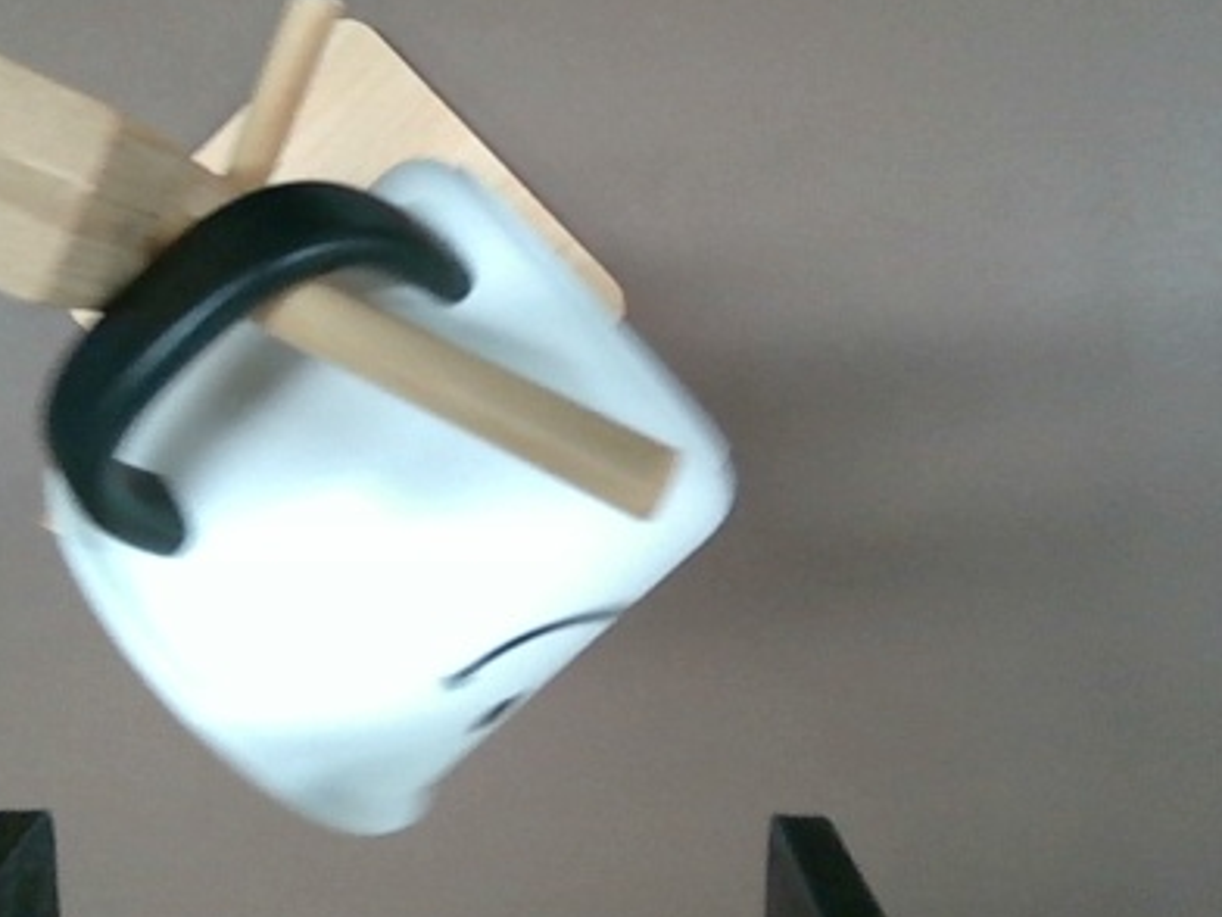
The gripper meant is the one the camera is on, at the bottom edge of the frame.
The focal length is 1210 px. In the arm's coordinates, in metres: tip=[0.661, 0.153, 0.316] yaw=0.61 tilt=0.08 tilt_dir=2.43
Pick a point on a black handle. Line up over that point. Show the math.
Black handle: pixel (275, 238)
Where the gripper would land: (436, 781)
Error right in the image ~ -0.017 m
Error up in the image ~ 0.087 m
Image right, in the arm's axes = (cos(yaw), sin(yaw)) = (cos(0.61), sin(0.61)) = (0.820, 0.573)
Image up, in the arm's axes = (-sin(yaw), cos(yaw)) = (-0.573, 0.820)
Move = error right * image right + error up * image up = -0.017 * (0.820, 0.573) + 0.087 * (-0.573, 0.820) = (-0.064, 0.062) m
Goal = tip + move = (0.661, 0.153) + (-0.064, 0.062) = (0.597, 0.215) m
Length of the move = sqrt((-0.064)**2 + 0.062**2) = 0.089 m
Already lined up (within 0.02 m)? 0.089 >= 0.02, so no
